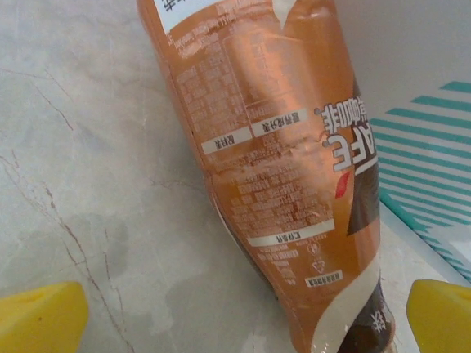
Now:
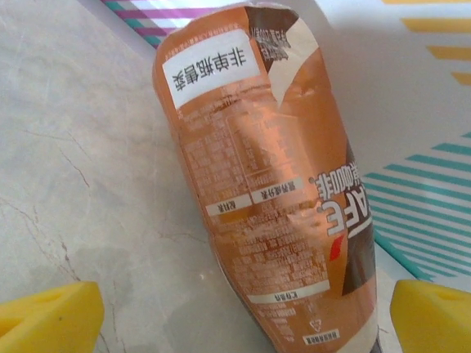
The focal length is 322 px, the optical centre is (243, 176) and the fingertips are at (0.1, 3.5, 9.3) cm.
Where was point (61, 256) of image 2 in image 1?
[47, 203]
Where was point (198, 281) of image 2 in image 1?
[195, 233]
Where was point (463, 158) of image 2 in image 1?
out of view
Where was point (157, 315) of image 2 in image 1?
[154, 267]
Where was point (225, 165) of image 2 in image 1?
[222, 95]
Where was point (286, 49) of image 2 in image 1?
out of view
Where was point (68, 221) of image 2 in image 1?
[51, 167]
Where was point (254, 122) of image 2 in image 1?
[254, 46]
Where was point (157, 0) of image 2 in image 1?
out of view
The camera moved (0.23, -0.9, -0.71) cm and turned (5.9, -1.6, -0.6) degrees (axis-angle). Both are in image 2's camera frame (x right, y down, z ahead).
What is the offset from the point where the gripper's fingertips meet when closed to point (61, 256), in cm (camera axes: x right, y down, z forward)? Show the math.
Same point in image 1: (47, 203)
Lens distortion: small
With the camera's turn undone = (47, 203) rotated by (-5.9, 1.6, 0.6) degrees = (56, 234)
Disparity in y = 234 - 256 = -22 px
Pixels from centre = 234 - 176 = 58 px
Depth = (focal length * move down - pixels from centre * move ahead) / disparity = (322 * (-0.9) - 58 * (-0.71)) / (-22) = (-289.8 - (-41.18)) / (-22) = -248.62 / (-22) = 11.3 cm
Right of the camera = (x - centre x) * depth / focal length = (61 - 243) * 11.3 / 322 = -6.4 cm
Down from the camera = (y - centre y) * depth / focal length = (256 - 176) * 11.3 / 322 = 2.8 cm
Offset = (right, down, depth) - fingertips = (-6.4, 2.8, 11.3) - (0.1, 3.5, 9.3) = (-6.5, -0.7, 2.0) cm
Would closing now pinch that exact spot? no
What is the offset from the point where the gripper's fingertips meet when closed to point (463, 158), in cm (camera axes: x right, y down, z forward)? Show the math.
Same point in image 1: out of view, so can't triangulate
Depth: about 12.5 cm
Right of the camera = (x - centre x) * depth / focal length = (463 - 243) * 12.5 / 322 = 8.5 cm
Down from the camera = (y - centre y) * depth / focal length = (158 - 176) * 12.5 / 322 = -0.7 cm
Offset = (right, down, depth) - fingertips = (8.5, -0.7, 12.5) - (0.1, 3.5, 9.3) = (8.4, -4.2, 3.2) cm
Would closing now pinch that exact spot? no
